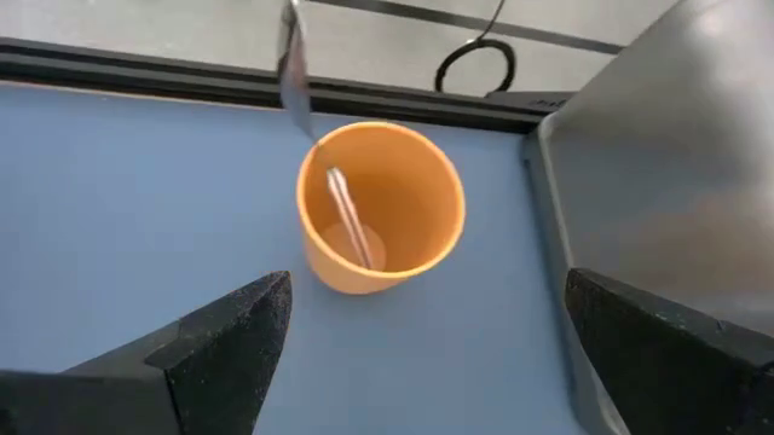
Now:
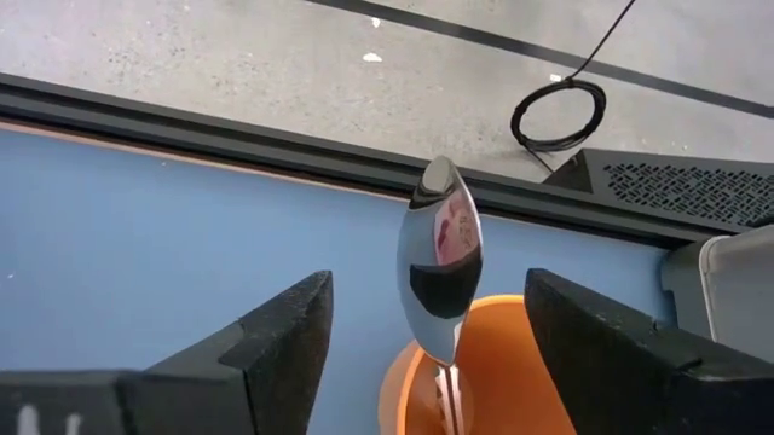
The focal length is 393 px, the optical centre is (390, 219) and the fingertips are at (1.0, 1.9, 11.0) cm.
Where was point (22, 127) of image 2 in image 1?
out of view
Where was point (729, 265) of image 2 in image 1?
[558, 130]
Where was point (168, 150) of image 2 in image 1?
[106, 87]
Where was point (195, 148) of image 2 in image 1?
[130, 81]
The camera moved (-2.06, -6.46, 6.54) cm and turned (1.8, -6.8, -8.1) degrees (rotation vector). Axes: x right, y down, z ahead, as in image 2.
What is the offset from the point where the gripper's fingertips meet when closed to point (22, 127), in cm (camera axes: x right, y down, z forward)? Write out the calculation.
Match in image 1: out of view, so can't triangulate
Estimated depth ≈ 20.6 cm
Right of the camera ≈ -19.6 cm
Down from the camera ≈ -4.9 cm
Offset = (right, down, depth) - fingertips = (-19.6, -4.9, 20.6) - (1.0, 1.9, 11.0) = (-20.6, -6.8, 9.6) cm
Is that point where the fingertips would close? no
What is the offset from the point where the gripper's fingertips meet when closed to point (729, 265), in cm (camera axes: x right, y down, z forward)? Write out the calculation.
Match in image 1: (558, 130)
Lens distortion: small
Corrected for the turn = (558, 130) rotated by (-1.8, 6.8, 8.1) degrees = (626, 167)
Parallax in x = 626 - 729 = -103 px
Pixels from centre = 626 - 390 = 236 px
Depth = (focal length · move right - pixels from centre · move ahead) / parallax = (393 · (-2.06) - 236 · 6.54) / (-103) = (-809.58 - 1543.44) / (-103) = -2353.02 / (-103) = 22.8 cm
Right of the camera ≈ 20.0 cm
Down from the camera ≈ 2.7 cm
Offset = (right, down, depth) - fingertips = (20.0, 2.7, 22.8) - (1.0, 1.9, 11.0) = (19.0, 0.8, 11.8) cm
Is that point where the fingertips would close? no
